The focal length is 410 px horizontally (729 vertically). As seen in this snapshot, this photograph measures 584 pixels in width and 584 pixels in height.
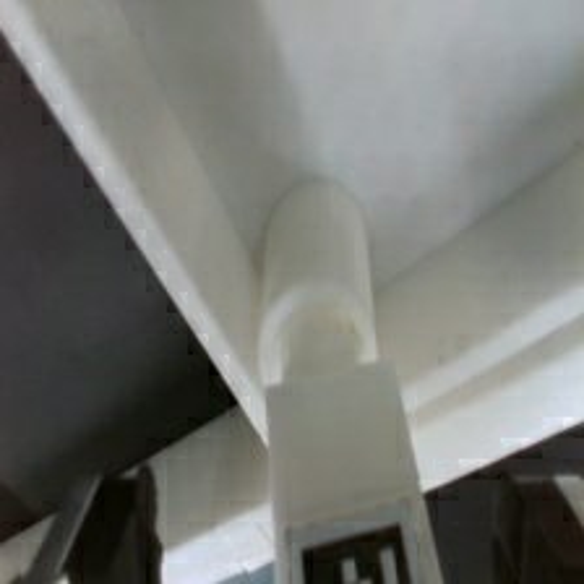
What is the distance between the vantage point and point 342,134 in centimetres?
12.0

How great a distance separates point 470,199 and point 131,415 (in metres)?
0.14

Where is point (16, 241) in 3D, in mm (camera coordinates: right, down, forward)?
(-94, -9, 139)

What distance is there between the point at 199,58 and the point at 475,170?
0.08 metres

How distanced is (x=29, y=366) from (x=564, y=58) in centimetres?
19.2

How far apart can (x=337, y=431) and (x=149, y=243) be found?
5.1 cm

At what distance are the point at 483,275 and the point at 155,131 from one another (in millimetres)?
96

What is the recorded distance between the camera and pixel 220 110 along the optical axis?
0.12 metres

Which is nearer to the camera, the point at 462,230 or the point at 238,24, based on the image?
the point at 238,24

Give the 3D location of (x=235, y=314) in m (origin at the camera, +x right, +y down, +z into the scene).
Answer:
(-0.017, 0.004, 0.117)

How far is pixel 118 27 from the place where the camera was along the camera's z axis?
0.323 feet

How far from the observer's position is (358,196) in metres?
0.13

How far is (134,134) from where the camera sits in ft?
0.31

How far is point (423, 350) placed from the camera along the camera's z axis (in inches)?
4.90

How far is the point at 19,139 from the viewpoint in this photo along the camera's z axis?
0.406 feet

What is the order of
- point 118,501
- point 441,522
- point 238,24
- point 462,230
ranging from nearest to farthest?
point 118,501, point 238,24, point 462,230, point 441,522

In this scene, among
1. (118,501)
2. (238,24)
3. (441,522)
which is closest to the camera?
(118,501)

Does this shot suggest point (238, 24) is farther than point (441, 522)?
No

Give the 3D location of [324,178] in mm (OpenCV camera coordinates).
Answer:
(9, -19, 125)

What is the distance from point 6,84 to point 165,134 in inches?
1.99

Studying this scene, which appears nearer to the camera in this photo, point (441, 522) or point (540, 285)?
point (540, 285)

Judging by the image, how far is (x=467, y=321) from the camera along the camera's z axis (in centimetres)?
12.0

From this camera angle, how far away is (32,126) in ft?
0.40
